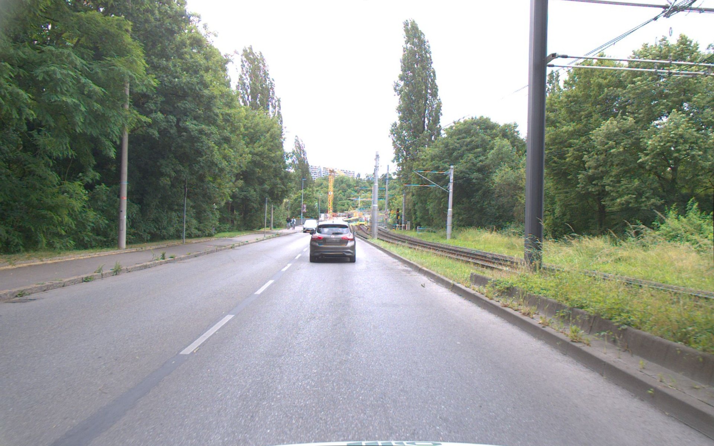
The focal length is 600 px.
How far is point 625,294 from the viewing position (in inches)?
327

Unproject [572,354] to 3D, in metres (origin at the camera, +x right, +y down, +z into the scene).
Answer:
(2.53, 1.55, 7.24)

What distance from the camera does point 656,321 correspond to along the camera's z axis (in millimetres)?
6695

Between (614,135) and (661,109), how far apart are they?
282 centimetres

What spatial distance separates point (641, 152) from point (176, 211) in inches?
1090

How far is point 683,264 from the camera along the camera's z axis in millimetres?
5353

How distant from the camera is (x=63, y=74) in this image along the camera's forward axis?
14740 millimetres

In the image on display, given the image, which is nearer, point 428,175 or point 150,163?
point 150,163

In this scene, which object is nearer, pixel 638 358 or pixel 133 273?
pixel 638 358

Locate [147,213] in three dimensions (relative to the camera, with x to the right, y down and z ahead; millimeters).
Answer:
(-10857, -265, 30209)

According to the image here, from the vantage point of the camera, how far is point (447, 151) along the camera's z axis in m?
65.6

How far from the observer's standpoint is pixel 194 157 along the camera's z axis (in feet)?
100

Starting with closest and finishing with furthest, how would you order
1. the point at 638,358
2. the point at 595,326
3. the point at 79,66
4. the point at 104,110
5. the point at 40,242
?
the point at 638,358
the point at 595,326
the point at 79,66
the point at 104,110
the point at 40,242

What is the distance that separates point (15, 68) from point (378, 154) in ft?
109

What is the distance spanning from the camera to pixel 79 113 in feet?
50.3

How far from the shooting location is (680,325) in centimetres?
621

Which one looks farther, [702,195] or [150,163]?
[702,195]

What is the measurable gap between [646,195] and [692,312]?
3152 centimetres

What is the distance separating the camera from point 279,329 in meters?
8.86

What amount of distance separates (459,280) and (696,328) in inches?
351

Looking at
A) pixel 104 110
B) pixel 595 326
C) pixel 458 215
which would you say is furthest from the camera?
pixel 458 215

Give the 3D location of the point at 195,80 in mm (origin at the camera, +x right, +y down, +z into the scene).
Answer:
(-7185, -5651, 25684)

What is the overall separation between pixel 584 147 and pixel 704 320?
34298 mm
